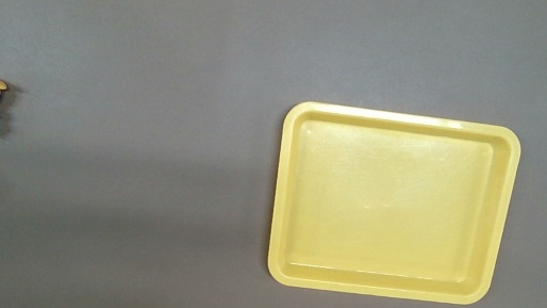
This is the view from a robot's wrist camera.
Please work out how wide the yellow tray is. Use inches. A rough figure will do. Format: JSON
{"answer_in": 13}
